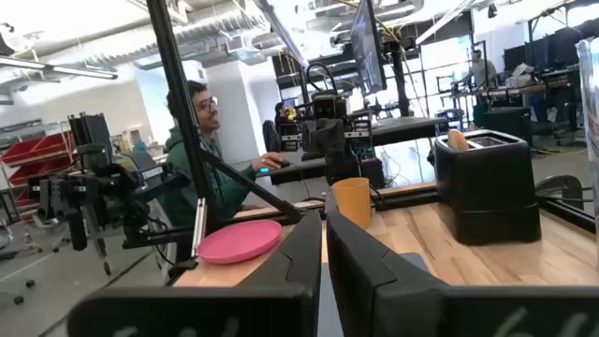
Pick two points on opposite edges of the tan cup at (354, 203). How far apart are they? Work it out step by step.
Real size: about 7.6 cm
Opposite edges: (336, 203), (371, 203)
Apparent size = 371 - 336 = 35 px
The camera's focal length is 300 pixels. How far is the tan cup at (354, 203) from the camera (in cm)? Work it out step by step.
Depth = focal length * real size / apparent size = 300 * 7.6 / 35 = 65.1 cm
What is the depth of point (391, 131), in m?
1.15
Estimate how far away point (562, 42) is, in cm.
390.2
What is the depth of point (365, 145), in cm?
61.0
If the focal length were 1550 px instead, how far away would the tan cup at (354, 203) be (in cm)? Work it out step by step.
Depth = focal length * real size / apparent size = 1550 * 7.6 / 35 = 336.6 cm
